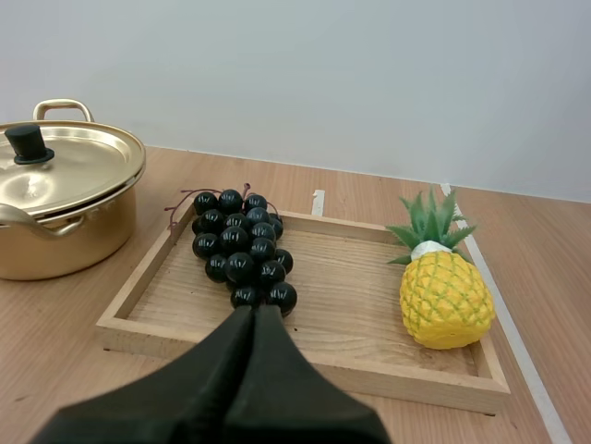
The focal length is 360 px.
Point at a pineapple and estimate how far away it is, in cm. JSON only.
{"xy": [446, 300], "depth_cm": 22.1}
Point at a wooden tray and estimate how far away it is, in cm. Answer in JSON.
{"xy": [345, 326], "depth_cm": 26.2}
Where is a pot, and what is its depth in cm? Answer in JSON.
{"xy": [70, 173], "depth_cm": 27.8}
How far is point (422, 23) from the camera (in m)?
0.37
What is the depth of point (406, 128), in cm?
43.7
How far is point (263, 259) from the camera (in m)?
0.25
